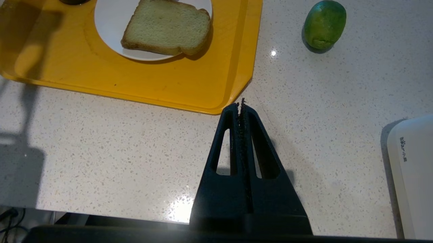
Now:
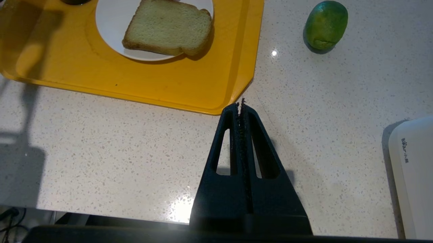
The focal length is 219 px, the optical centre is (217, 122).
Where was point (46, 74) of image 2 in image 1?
[45, 74]
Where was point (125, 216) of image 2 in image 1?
[124, 215]
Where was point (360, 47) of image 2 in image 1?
[359, 47]
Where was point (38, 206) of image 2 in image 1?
[37, 206]
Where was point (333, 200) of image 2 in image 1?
[332, 200]
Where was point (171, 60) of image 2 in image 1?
[170, 60]
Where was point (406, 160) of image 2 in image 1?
[405, 159]
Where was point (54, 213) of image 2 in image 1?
[53, 213]
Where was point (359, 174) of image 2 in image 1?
[358, 173]
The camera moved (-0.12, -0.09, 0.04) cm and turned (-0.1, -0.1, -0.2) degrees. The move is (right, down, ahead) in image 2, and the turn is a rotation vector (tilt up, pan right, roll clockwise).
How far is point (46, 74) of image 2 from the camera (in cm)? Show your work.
Match in image 1: (45, 74)
Lens distortion: small
With the camera's turn undone = (45, 74) rotated by (0.1, 0.1, 0.2) degrees = (46, 73)
Disparity in y = 73 - 74 = -1 px, too small to triangulate
Estimated depth ~ 35.1 cm
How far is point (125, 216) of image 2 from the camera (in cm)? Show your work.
Match in image 1: (124, 215)
Lens distortion: small
With the camera's turn undone = (124, 215) rotated by (0.1, 0.1, 0.2) degrees = (124, 214)
Disparity in y = 214 - 216 = -2 px, too small to triangulate
Estimated depth ~ 30.0 cm
